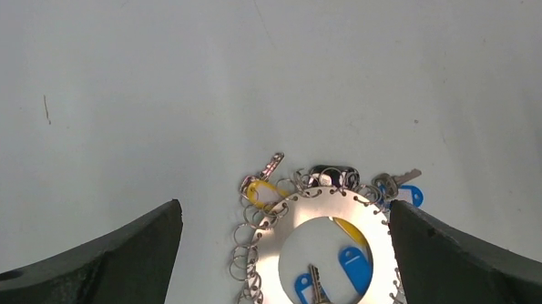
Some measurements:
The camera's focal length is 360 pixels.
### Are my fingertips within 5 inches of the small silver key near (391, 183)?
no

